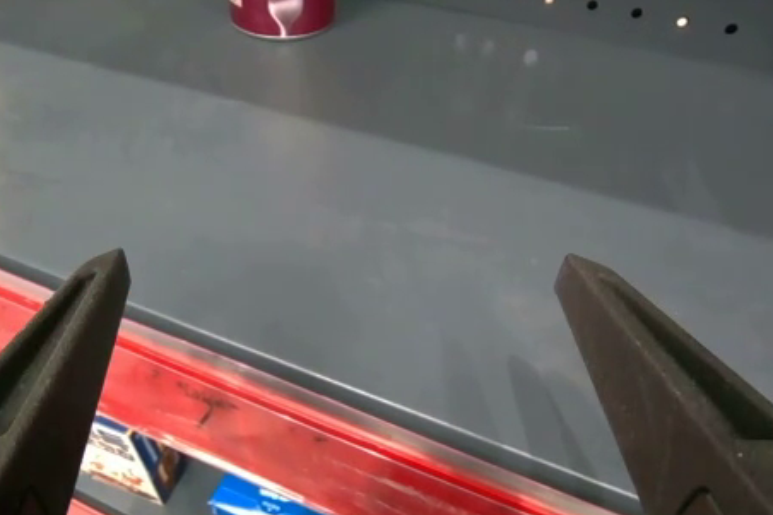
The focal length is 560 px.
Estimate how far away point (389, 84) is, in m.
0.32
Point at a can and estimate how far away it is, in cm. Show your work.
Position in the image: (281, 7)
Edges: (230, 9), (334, 9)
Apparent size = 334 - 230 = 104 px
True size ≈ 6.8 cm
Depth = focal length × true size / apparent size = 560 × 6.8 / 104 = 36.6 cm
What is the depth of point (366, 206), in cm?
25.6
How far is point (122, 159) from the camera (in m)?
0.28
